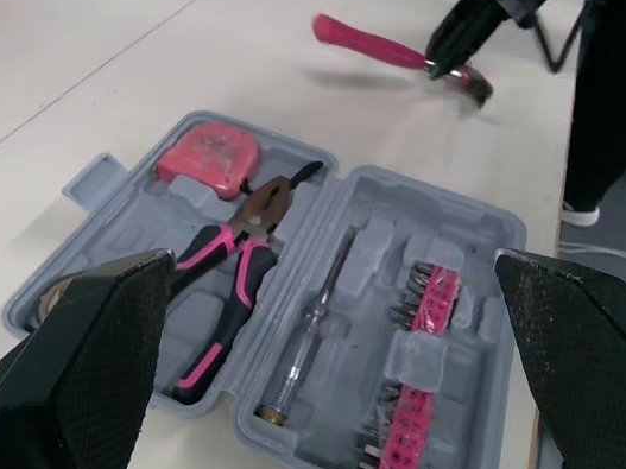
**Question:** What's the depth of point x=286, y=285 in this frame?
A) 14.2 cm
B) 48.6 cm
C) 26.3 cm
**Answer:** C)

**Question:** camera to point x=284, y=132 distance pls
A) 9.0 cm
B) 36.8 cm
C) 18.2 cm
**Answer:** B)

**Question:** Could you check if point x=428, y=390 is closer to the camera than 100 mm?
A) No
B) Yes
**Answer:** A)

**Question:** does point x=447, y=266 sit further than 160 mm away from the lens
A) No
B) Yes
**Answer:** B)

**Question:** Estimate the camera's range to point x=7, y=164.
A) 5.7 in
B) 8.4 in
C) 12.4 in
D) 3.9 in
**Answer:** C)

